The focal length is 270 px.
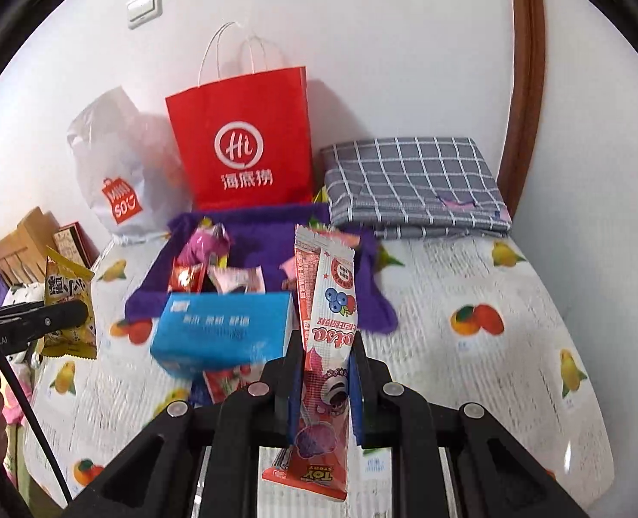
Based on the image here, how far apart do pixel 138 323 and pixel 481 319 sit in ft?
1.586

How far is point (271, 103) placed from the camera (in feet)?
1.137

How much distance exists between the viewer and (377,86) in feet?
1.403

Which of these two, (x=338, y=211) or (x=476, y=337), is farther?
(x=338, y=211)

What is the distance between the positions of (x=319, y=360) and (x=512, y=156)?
643 millimetres

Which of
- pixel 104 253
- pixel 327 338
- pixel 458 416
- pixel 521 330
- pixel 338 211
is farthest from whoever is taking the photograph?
pixel 104 253

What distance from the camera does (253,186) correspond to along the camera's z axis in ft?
1.458

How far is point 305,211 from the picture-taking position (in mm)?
453

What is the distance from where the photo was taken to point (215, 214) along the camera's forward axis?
0.466 metres

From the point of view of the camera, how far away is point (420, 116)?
461 mm

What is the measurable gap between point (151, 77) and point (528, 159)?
84.4 cm

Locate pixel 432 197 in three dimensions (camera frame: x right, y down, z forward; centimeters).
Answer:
(19.5, -10.8, 42.1)

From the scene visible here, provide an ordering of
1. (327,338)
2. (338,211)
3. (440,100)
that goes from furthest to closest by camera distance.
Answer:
(440,100)
(338,211)
(327,338)

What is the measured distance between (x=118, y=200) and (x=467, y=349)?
63.7 cm

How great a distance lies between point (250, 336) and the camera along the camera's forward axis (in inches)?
9.33

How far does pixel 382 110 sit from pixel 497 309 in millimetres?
417

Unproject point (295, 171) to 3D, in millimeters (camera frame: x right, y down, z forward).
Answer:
(-39, -147, 428)

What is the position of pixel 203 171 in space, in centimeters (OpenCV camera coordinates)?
(-20.3, -15.7, 42.0)

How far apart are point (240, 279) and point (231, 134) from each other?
0.232 m

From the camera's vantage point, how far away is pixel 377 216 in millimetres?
376

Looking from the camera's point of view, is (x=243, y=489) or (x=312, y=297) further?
(x=312, y=297)

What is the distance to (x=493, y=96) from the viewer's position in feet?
1.326

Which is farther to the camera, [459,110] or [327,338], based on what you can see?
[459,110]
